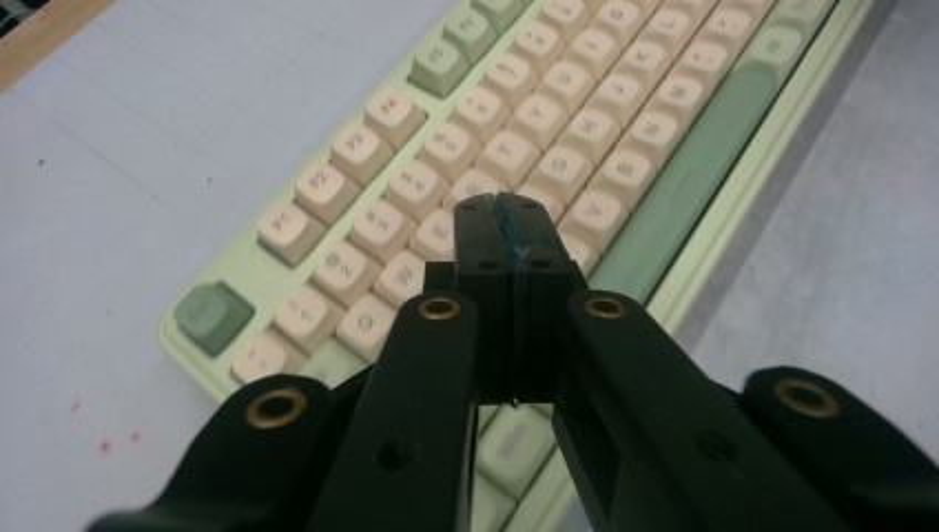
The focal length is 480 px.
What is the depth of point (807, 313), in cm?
15.9
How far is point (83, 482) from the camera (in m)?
0.174
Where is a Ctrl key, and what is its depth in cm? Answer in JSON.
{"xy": [213, 313], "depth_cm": 15.2}
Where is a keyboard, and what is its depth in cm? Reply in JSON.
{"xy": [612, 107], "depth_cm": 17.1}
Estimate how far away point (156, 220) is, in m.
0.222
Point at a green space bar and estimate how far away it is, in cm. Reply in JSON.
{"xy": [647, 244], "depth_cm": 14.9}
